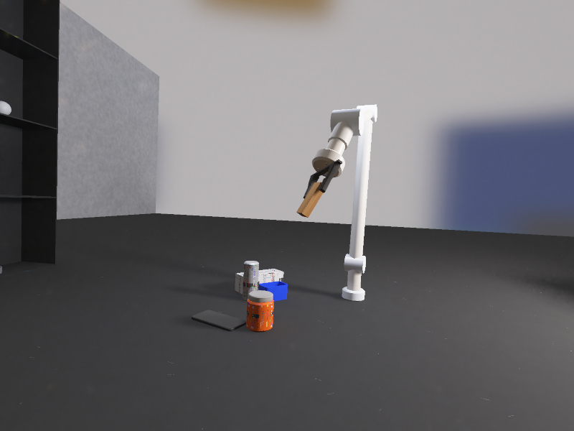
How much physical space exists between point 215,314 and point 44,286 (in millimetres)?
713

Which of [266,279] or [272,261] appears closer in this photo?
[266,279]

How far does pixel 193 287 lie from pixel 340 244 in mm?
1701

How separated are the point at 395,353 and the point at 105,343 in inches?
27.19

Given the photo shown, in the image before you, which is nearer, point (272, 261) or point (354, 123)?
point (354, 123)

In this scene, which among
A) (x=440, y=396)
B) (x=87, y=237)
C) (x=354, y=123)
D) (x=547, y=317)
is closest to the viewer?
(x=440, y=396)

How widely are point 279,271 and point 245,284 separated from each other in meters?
0.207

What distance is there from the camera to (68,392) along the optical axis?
55.8 cm

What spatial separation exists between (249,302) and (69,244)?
5.879 ft

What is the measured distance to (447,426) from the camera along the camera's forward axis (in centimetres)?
51.8

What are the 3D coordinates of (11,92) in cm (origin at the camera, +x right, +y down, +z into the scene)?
(-123.6, -55.1, 141.7)

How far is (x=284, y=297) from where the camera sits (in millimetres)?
1139

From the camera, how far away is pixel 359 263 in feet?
3.777

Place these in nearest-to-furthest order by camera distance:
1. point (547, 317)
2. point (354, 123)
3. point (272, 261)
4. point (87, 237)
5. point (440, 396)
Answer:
point (440, 396) → point (354, 123) → point (547, 317) → point (272, 261) → point (87, 237)

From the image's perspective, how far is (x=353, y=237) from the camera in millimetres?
1175

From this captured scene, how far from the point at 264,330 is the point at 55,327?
540mm

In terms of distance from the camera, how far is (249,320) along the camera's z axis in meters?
0.852

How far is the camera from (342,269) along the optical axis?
5.629ft

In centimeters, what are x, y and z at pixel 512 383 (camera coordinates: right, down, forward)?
(46.9, 34.8, 65.8)

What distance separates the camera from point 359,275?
3.845 feet

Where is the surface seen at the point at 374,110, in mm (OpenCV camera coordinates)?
(326, -387, 1173)

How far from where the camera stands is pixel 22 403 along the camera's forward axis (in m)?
0.524
